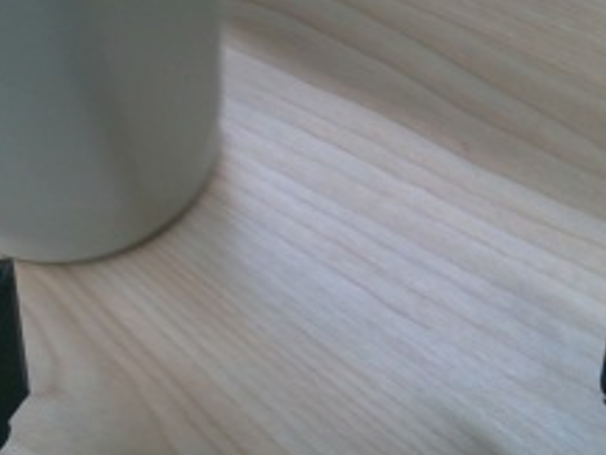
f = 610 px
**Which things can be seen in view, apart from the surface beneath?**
A pale grey rounded object and dark gripper tips

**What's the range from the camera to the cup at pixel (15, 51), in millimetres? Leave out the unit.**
78

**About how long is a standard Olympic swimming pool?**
A standard Olympic swimming pool is about 50 metres long.

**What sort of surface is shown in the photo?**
A light wooden surface

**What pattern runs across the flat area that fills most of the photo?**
Streaky grain lines

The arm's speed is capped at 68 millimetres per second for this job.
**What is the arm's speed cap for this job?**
The arm's speed cap is 68 millimetres per second.

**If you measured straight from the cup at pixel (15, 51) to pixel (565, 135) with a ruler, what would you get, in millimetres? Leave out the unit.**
129

